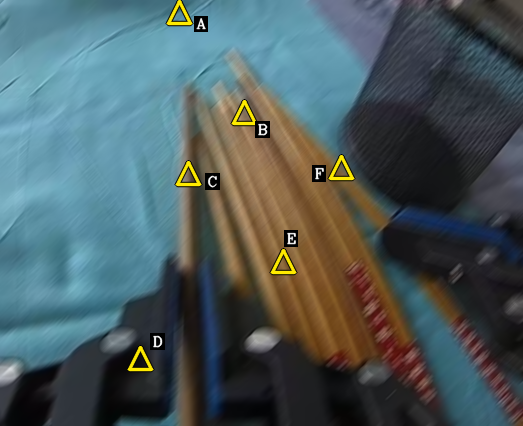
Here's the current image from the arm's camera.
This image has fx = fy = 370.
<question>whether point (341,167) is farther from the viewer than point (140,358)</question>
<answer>Yes</answer>
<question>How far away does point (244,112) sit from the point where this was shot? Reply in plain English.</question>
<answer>That's 18.0 centimetres.</answer>
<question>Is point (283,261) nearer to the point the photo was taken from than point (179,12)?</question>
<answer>Yes</answer>
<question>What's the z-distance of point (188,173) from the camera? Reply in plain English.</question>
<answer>I'd estimate 15.1 centimetres.</answer>
